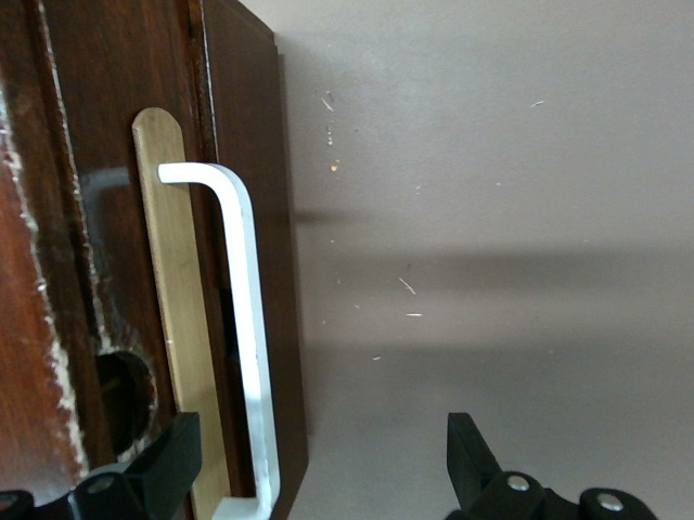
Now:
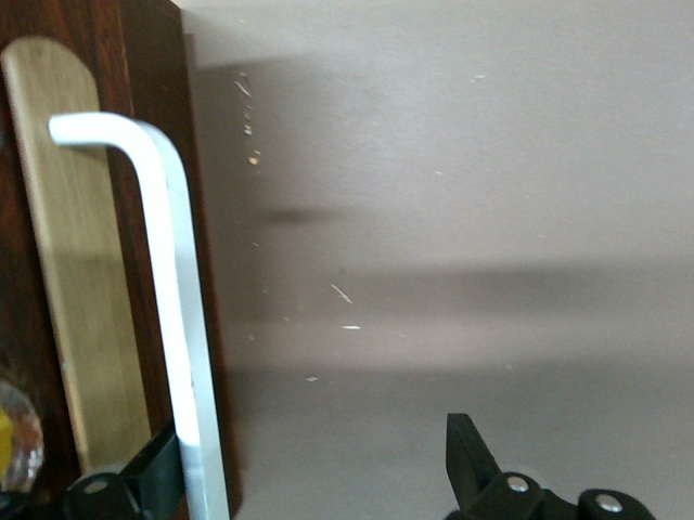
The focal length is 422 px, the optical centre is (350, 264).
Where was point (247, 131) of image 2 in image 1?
[330, 142]
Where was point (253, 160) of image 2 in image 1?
[333, 168]
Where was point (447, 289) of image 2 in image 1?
[499, 284]
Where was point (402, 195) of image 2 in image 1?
[465, 202]
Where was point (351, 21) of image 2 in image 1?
[428, 49]
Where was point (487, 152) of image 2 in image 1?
[541, 167]
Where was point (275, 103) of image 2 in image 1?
[356, 118]
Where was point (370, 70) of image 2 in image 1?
[442, 93]
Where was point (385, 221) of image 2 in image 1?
[448, 224]
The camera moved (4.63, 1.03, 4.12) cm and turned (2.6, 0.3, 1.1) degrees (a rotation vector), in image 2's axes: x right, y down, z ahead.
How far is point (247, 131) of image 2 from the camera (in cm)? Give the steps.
Same point in image 1: (330, 142)
Lens distortion: small
With the camera's turn undone = (330, 142) rotated by (-2.6, -0.3, -1.1) degrees = (326, 163)
Shift in x = 326 - 247 = 79 px
Pixels from centre = 326 - 350 = -24 px
Depth = (focal length * move right - pixels from centre * move ahead) / shift = (422 * 4.63 - (-24) * 4.12) / 79 = (1953.86 - (-98.88)) / 79 = 2052.74 / 79 = 26.0 cm
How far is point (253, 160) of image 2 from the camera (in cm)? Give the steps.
Same point in image 1: (333, 168)
Lens distortion: small
With the camera's turn undone = (333, 168) rotated by (-2.6, -0.3, -1.1) degrees = (329, 188)
Shift in x = 329 - 253 = 76 px
Pixels from centre = 329 - 350 = -21 px
Depth = (focal length * move right - pixels from centre * move ahead) / shift = (422 * 4.63 - (-21) * 4.12) / 76 = (1953.86 - (-86.52)) / 76 = 2040.38 / 76 = 26.8 cm
